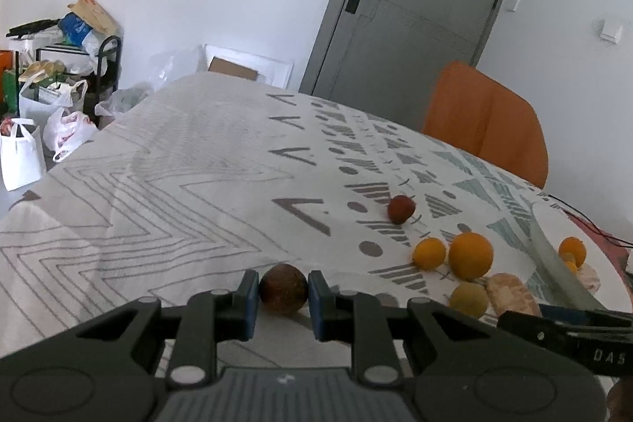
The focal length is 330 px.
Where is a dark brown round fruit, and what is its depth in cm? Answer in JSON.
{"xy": [282, 287], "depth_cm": 13.8}
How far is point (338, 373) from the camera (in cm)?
6.0
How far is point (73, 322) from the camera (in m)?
0.118
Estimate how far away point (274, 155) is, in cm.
29.8
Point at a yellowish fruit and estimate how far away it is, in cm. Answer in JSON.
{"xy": [471, 251], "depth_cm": 22.3}
